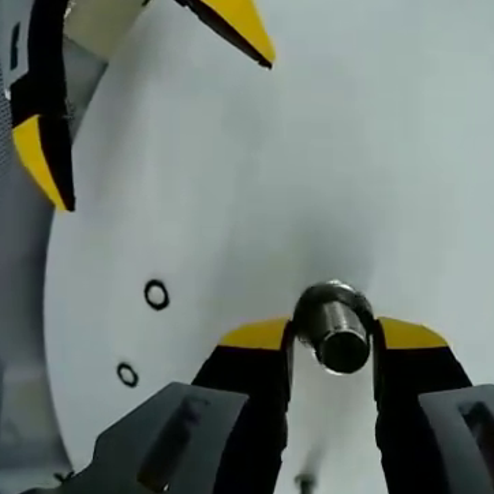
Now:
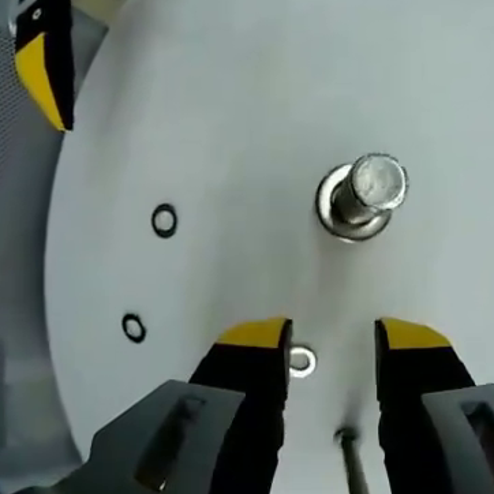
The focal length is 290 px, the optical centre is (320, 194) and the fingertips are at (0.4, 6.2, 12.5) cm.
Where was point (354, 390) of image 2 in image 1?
[316, 441]
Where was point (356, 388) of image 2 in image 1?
[319, 438]
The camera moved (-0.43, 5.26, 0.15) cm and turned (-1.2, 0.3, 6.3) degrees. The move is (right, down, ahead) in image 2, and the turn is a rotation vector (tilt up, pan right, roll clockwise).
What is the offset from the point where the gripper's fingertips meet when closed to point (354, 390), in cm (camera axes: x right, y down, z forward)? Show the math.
Match in image 1: (316, 441)
Lens distortion: too large to triangulate
Depth by eye ~ 13.3 cm
Right of the camera ~ 1.9 cm
Down from the camera ~ 10.8 cm
Offset = (right, down, depth) - fingertips = (1.9, 10.8, 13.3) - (0.4, 6.2, 12.5) = (1.5, 4.6, 0.8) cm
Between the fingers? no
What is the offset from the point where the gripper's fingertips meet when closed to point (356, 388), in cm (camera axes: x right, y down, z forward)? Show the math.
Match in image 1: (319, 438)
Lens distortion: too large to triangulate
Depth by eye ~ 13.3 cm
Right of the camera ~ 2.0 cm
Down from the camera ~ 10.6 cm
Offset = (right, down, depth) - fingertips = (2.0, 10.6, 13.3) - (0.4, 6.2, 12.5) = (1.6, 4.4, 0.8) cm
Between the fingers? no
